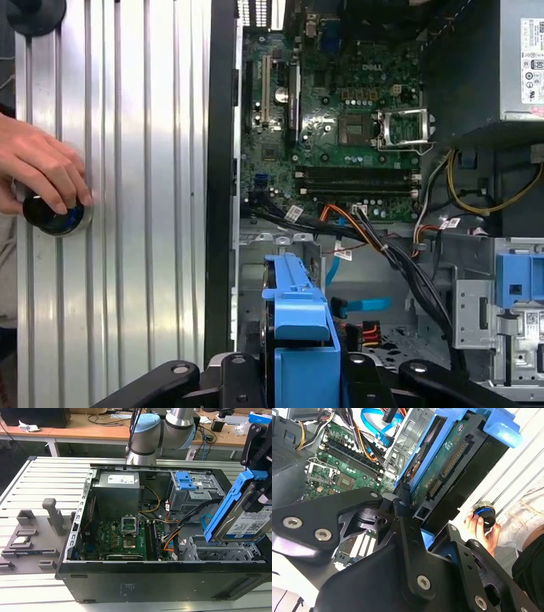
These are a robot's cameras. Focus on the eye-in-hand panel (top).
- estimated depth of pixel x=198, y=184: 0.455 m
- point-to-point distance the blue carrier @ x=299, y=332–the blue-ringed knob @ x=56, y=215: 0.395 m
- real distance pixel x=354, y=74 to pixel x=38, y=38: 0.429 m
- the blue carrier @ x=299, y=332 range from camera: 0.108 m
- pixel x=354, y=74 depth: 0.440 m
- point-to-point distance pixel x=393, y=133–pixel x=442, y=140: 0.063 m
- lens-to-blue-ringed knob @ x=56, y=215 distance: 0.400 m
